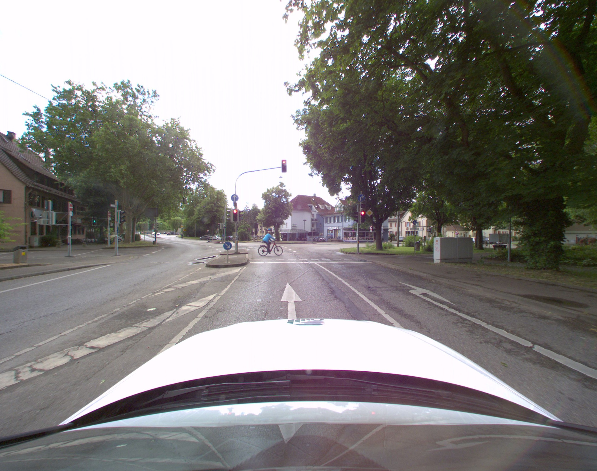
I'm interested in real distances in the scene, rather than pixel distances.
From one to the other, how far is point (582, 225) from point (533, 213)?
144 cm

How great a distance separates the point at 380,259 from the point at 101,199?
115 feet

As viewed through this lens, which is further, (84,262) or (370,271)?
(84,262)

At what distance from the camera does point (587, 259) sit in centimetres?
1170

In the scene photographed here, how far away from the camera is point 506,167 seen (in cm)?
685

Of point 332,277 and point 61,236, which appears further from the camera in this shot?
point 61,236

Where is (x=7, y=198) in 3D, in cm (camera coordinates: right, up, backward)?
(-2952, 354, -2238)

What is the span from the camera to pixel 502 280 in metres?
6.67

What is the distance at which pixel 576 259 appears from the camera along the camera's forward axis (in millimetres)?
12170

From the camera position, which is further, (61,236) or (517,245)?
(61,236)

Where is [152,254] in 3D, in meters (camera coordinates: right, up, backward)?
(-12.40, -1.65, -18.46)

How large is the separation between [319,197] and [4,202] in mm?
64157

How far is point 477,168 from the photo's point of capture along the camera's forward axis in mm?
7590

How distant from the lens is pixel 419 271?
8460 millimetres

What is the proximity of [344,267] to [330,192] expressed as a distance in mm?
12937

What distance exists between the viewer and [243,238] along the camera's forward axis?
164ft

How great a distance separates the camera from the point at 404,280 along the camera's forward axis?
740 cm

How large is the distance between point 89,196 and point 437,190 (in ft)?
137

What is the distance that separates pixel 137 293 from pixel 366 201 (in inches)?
726

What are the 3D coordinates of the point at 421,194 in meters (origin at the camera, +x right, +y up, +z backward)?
(16.16, 5.27, -30.35)

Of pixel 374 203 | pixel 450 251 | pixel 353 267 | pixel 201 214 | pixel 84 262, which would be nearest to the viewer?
pixel 353 267

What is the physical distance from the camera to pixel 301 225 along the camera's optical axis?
65.4 metres

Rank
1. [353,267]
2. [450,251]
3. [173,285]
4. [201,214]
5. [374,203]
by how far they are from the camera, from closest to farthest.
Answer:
[173,285] → [353,267] → [450,251] → [374,203] → [201,214]
